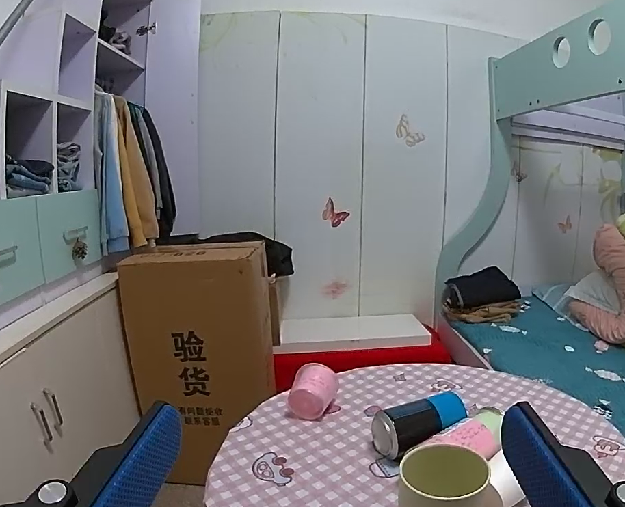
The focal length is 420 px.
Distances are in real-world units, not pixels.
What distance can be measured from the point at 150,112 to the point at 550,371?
1864mm

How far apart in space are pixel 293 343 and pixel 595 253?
1396 mm

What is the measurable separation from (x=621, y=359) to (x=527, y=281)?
778 millimetres

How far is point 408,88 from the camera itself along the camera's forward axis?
1792 millimetres

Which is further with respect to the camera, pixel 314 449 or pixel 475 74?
pixel 475 74

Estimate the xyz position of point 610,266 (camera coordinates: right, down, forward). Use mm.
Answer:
(1244, 28, 1442)

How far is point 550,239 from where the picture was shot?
1.910 m

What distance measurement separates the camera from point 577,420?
48.8 centimetres

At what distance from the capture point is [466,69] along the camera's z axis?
1.782 meters

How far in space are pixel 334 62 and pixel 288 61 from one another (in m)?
0.207

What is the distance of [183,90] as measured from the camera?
5.520 ft

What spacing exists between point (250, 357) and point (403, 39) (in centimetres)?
153.6

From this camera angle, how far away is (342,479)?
1.425 feet

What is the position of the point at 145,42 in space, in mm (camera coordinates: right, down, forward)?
(-758, -962, 1622)

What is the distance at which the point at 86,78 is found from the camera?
1.192 meters

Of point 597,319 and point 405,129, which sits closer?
point 597,319

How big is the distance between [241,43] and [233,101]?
0.283m

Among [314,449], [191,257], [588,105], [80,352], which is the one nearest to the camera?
[314,449]

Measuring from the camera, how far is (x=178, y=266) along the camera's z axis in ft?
3.812

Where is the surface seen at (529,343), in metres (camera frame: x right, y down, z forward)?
(0.820, 0.330, 1.415)

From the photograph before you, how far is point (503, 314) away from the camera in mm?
1680

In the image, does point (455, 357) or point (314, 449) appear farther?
point (455, 357)

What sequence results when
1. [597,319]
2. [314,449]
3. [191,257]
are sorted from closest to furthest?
1. [314,449]
2. [191,257]
3. [597,319]
